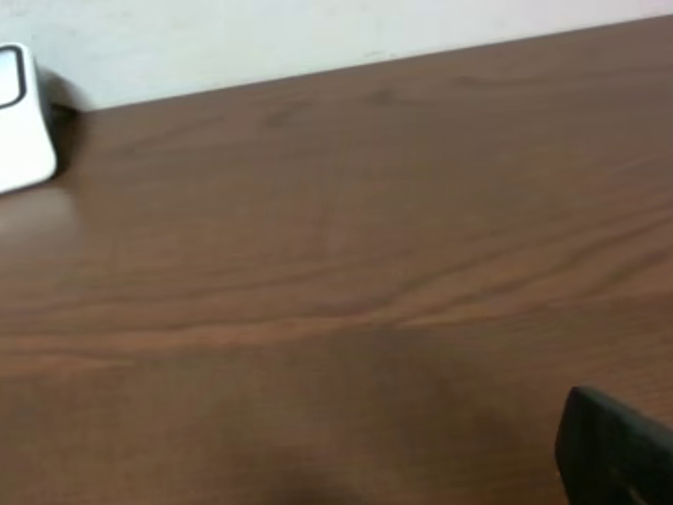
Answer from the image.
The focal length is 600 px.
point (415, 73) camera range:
55.0 centimeters
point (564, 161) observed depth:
41.6 centimeters
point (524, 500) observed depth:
24.0 centimeters
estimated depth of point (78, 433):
27.4 centimeters
